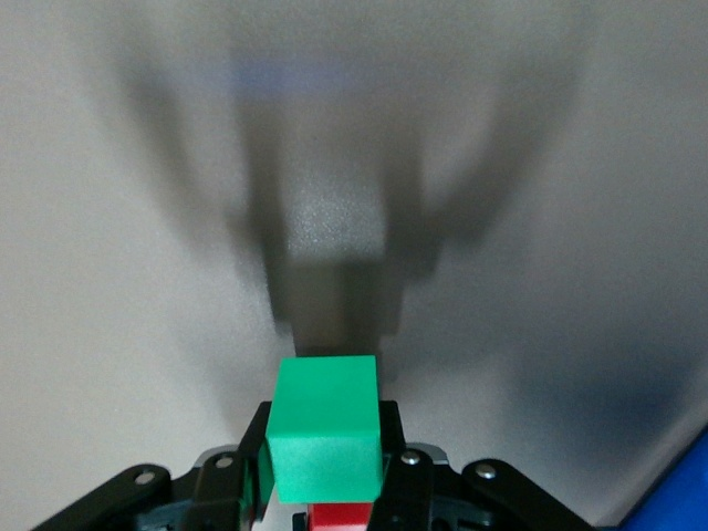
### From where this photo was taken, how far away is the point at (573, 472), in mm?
248

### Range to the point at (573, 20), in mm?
119

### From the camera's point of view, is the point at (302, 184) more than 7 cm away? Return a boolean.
true

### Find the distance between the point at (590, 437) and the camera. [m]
0.229

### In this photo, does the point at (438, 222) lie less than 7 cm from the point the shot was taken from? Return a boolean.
false

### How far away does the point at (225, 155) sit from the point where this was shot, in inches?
5.4

